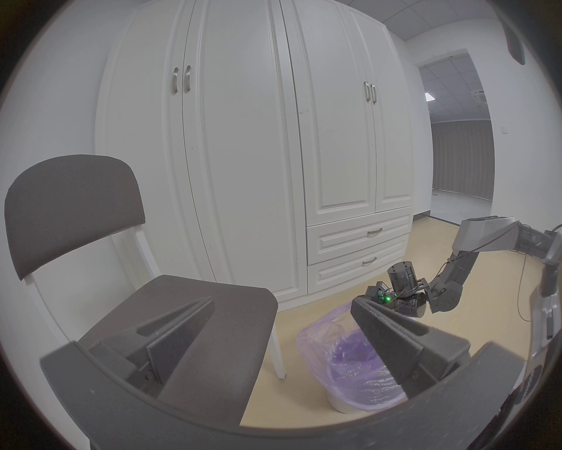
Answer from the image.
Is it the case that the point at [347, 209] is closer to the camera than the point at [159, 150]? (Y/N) N
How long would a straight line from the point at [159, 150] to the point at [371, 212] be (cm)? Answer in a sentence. It comes to 93.0 centimetres.
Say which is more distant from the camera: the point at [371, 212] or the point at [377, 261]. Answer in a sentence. The point at [377, 261] is the farther one.
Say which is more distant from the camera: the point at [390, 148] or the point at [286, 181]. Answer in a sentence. The point at [390, 148] lies farther out.
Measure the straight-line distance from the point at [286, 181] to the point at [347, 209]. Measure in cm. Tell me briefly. 31.1 centimetres or so.
